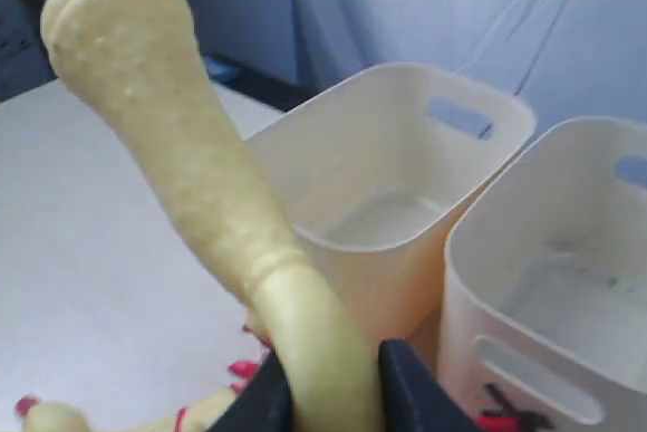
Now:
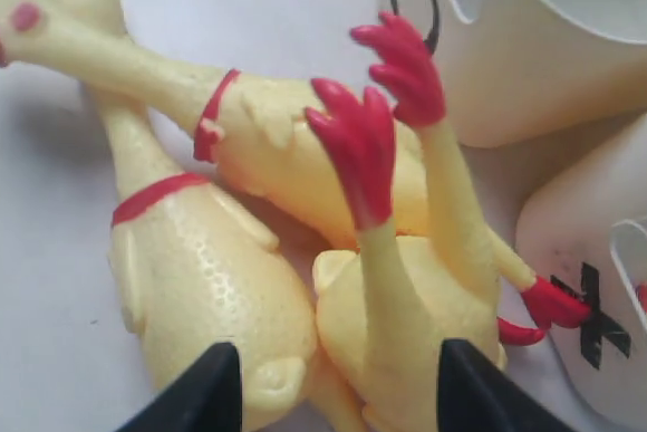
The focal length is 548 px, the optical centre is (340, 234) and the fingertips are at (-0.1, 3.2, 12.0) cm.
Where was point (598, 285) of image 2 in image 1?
[502, 395]
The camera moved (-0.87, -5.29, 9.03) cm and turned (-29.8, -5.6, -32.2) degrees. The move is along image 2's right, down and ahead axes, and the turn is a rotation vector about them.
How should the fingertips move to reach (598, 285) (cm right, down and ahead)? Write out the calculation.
In image 1: (502, 395)
Lens distortion: small
Corrected for the turn = (502, 395) rotated by (29.8, 5.6, 32.2) degrees = (519, 194)
Parallax in y = 194 - 285 = -91 px
Pixels from centre = 194 - 234 = -40 px
Depth = (focal length * move down - pixels from centre * move ahead) / parallax = (548 * (-5.29) - (-40) * 9.03) / (-91) = (-2898.92 - (-361.2)) / (-91) = -2537.72 / (-91) = 27.9 cm
Right of the camera = (x - centre x) * depth / focal length = (598 - 340) * 27.9 / 548 = 13.1 cm
Down from the camera = (y - centre y) * depth / focal length = (285 - 234) * 27.9 / 548 = 2.6 cm
From the fingertips = (right, down, depth) - fingertips = (13.1, 2.6, 27.9) - (-0.1, 3.2, 12.0) = (13.2, -0.6, 15.9) cm
Is that point where the fingertips would close? no
